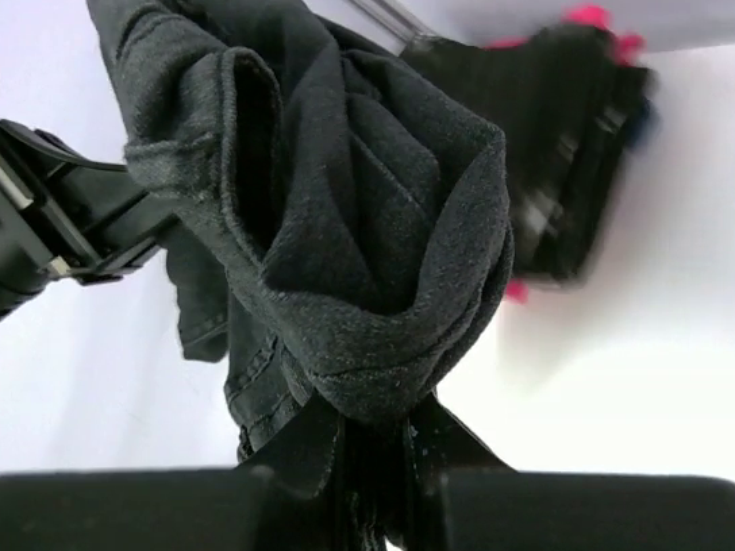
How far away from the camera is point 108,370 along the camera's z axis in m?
0.65

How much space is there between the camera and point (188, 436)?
2.353ft

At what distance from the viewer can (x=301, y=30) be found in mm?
136

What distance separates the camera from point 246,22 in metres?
0.15

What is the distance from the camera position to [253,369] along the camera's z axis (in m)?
0.17

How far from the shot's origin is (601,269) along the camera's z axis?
447mm

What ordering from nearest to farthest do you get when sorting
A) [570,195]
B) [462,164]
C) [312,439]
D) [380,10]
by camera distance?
[312,439] < [462,164] < [570,195] < [380,10]

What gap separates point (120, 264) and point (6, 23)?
1.206ft

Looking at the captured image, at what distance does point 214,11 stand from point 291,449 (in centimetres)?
13.1

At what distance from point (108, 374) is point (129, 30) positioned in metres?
0.61

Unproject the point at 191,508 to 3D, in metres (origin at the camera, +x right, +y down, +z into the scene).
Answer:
(-0.011, 0.014, 0.032)

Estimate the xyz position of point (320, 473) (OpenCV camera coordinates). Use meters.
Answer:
(-0.006, 0.027, 0.071)

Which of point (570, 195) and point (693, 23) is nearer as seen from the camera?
point (570, 195)

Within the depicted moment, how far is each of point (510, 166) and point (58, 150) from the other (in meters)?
0.31

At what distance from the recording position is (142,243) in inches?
12.53

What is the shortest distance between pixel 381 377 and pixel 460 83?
51.8 centimetres

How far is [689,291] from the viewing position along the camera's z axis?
15.05 inches

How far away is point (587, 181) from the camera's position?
0.38 m

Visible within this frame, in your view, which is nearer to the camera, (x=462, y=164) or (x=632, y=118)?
(x=462, y=164)

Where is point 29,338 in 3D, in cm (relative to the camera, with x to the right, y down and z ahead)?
(-37.9, 7.1, 59.7)

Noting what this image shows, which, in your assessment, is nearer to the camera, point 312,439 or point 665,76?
point 312,439

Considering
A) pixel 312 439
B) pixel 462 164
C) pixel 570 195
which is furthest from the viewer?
pixel 570 195

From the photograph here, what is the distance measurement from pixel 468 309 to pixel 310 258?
0.105 feet
